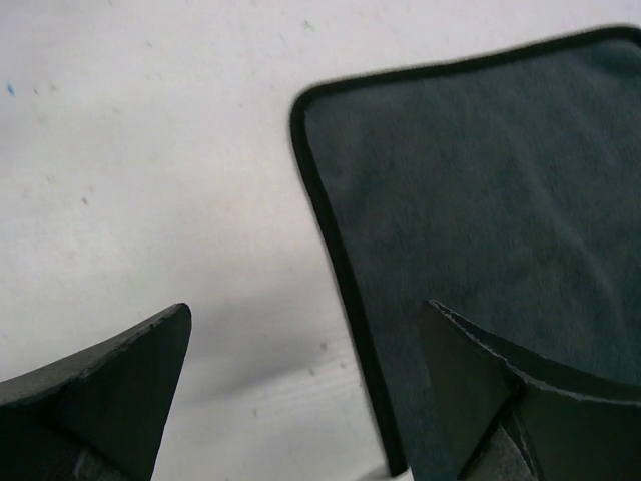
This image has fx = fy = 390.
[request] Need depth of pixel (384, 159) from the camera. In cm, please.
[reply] Approximately 23.7 centimeters.
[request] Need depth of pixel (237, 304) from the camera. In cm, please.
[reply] Approximately 20.8 centimeters.
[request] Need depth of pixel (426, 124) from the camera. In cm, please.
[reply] Approximately 24.6 centimeters.
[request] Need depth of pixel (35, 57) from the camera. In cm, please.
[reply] Approximately 19.2 centimeters.
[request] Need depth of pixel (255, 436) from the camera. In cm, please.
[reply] Approximately 20.5 centimeters.
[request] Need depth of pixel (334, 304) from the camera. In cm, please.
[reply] Approximately 22.2 centimeters.
